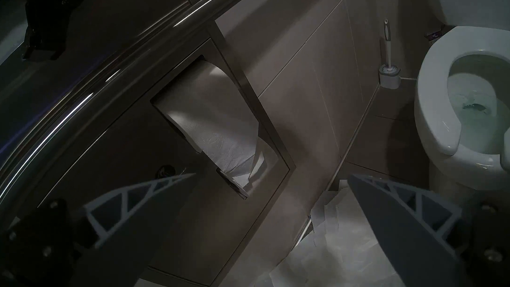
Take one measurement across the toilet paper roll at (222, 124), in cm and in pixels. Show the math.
True span ≈ 12.5 cm
Edge pixels: (196, 150), (246, 102)
Span in pixels = sqrt((246 - 196)^2 + (150 - 102)^2) = 69 px
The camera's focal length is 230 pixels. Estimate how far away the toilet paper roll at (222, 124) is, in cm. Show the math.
Depth = focal length * true span / span in pixels = 230 * 12.5 / 69 = 41.7 cm
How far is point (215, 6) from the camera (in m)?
0.339
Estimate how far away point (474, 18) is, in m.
0.609
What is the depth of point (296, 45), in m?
0.627
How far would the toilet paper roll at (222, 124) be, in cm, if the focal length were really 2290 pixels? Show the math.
Depth = focal length * true span / span in pixels = 2290 * 12.5 / 69 = 414.9 cm
